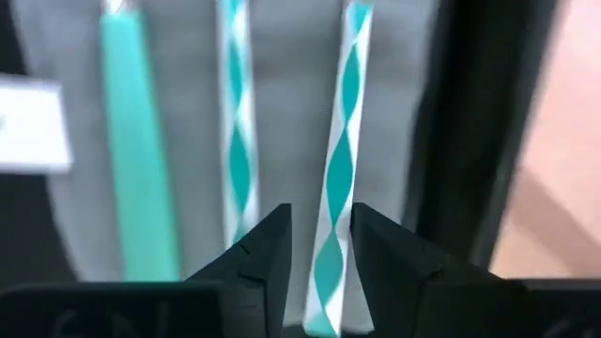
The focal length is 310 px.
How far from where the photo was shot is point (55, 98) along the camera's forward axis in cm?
9.5

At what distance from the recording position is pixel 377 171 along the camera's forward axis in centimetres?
11.0

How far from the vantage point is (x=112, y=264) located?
11.5 cm

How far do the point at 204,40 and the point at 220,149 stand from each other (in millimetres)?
34

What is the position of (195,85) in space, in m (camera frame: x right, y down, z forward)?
(-0.033, -0.026, 0.096)

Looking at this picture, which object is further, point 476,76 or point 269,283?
point 476,76

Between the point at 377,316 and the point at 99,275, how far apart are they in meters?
0.10

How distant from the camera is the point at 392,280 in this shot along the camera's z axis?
7.3cm

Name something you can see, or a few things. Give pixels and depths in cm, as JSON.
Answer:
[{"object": "plain teal handle", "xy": [131, 141], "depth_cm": 9.7}, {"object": "teal-and-white striped handle", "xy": [340, 161], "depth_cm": 10.4}, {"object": "grey napkin", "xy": [281, 112], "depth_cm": 10.1}]

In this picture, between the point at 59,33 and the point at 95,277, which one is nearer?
the point at 59,33

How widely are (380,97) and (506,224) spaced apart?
85 mm

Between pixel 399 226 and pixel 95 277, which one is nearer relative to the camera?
pixel 399 226

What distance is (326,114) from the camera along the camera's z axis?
0.337ft

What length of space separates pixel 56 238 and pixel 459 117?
0.507 feet

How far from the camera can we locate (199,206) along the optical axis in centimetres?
11.0

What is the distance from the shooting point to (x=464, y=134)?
10.7 centimetres

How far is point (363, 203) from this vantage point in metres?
0.11

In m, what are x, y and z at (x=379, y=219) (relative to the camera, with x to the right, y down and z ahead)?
(0.024, 0.015, 0.091)
